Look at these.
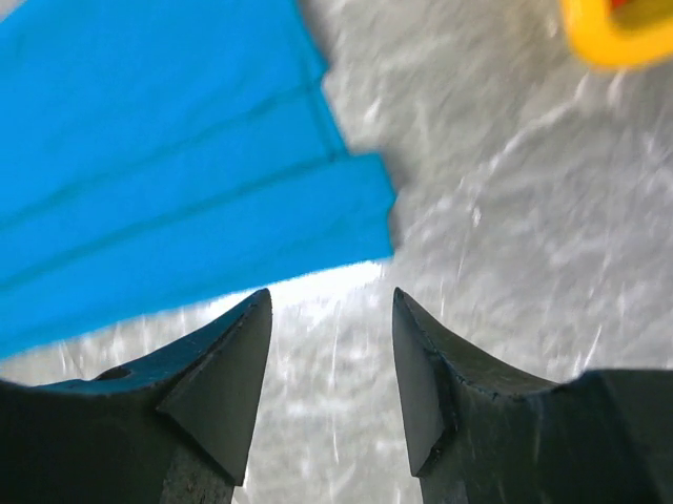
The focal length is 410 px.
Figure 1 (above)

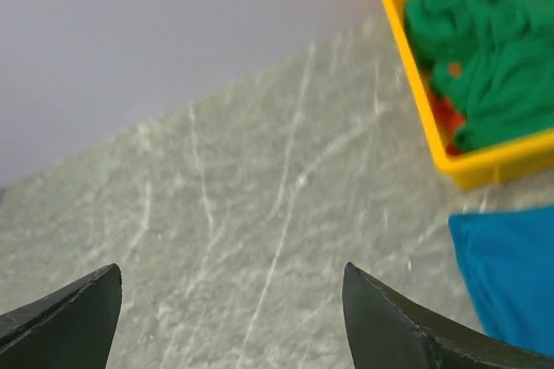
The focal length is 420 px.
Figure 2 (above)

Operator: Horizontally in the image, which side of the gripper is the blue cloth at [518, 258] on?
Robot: right
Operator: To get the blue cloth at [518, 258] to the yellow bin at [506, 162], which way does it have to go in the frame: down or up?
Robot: up
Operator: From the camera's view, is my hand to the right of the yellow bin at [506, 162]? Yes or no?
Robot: No.
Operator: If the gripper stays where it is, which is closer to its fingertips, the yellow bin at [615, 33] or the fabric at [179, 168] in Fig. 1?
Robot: yellow bin
